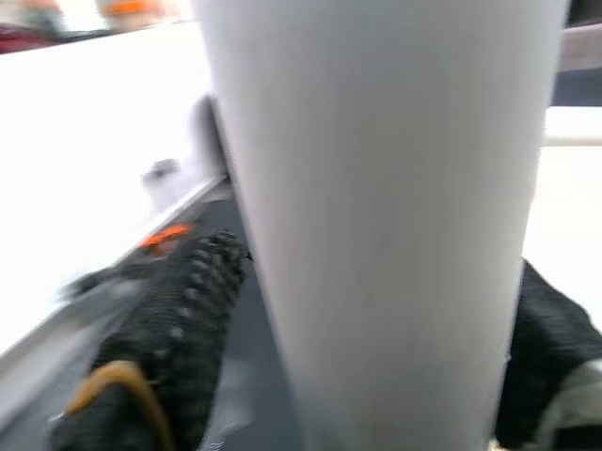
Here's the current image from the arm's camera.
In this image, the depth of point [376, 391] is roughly 5.7 cm.
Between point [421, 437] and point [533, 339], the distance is 2.4 cm.
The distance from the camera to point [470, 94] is 4.7 cm.
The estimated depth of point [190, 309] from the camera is 6.6 cm.
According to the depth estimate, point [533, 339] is 6.0 cm from the camera.
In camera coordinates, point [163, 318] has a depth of 6.4 cm.
